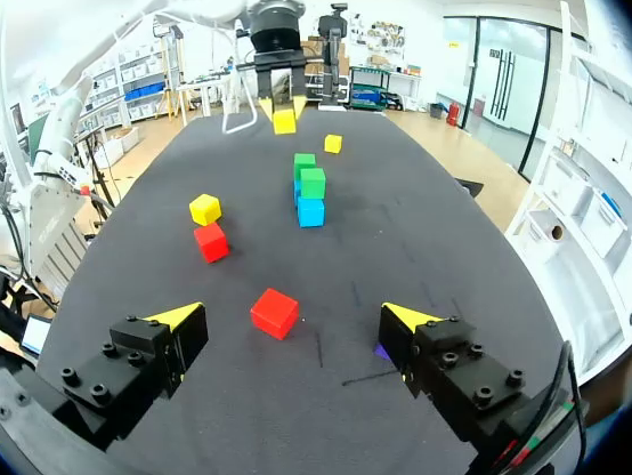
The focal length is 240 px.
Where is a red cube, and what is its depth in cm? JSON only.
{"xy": [211, 241], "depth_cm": 25.3}
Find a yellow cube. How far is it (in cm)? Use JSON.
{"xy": [207, 207], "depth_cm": 29.9}
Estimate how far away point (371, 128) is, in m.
0.644
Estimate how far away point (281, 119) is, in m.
0.321
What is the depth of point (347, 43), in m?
3.582
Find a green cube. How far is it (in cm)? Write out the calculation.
Pixel: (313, 178)
Endpoints: (313, 168), (313, 198)
Span in pixels = 198 - 168 = 30 px
True span ≈ 4.0 cm
Distance = focal length × true span / span in pixels = 240 × 4.0 / 30 = 32.0 cm
